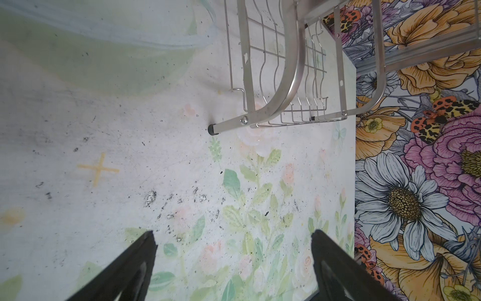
Prompt: Is the dish rack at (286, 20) on the gripper's line, within 50 mm? Return a boolean.
Response: False

Prompt: What is the forward (approach-axis) distance from the jaw tips to the dish rack? Reply in plain English.
Response: 96 mm.

